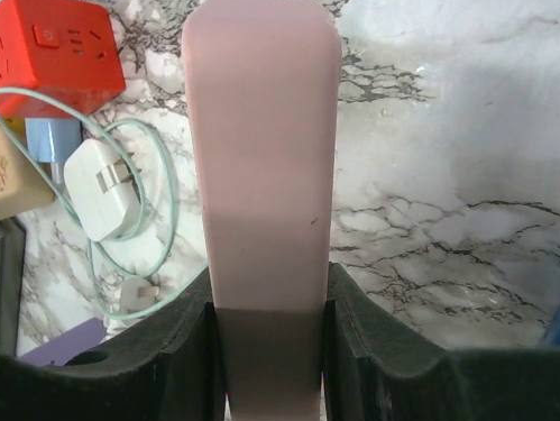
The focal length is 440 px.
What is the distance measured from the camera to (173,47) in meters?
0.264

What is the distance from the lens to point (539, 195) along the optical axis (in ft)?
0.511

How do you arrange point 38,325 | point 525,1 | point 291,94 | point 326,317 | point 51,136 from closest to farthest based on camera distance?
point 291,94 → point 326,317 → point 525,1 → point 51,136 → point 38,325

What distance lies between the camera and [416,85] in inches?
7.00

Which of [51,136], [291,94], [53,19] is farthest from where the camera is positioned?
[51,136]

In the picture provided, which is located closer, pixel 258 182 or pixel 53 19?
pixel 258 182

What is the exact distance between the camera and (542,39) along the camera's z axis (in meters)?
0.148

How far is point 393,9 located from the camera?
0.588 feet

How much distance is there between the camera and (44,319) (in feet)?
1.435

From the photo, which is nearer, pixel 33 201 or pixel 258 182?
pixel 258 182

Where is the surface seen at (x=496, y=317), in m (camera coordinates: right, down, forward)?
(0.086, 0.042, 0.171)

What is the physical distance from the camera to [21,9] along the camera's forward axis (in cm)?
25.4

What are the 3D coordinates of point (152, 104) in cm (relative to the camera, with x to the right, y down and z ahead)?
(-8.2, -6.7, 28.5)

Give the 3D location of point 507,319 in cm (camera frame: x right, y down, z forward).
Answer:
(8.9, 4.3, 16.8)

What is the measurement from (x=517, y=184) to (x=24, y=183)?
1.080ft

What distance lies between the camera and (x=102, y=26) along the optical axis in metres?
0.292

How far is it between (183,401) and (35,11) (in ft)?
0.866

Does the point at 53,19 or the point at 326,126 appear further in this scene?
the point at 53,19

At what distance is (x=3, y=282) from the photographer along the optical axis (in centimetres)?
43.9

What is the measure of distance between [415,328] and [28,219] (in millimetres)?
380

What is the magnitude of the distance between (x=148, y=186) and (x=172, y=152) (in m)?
0.036

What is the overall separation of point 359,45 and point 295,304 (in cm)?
13.3
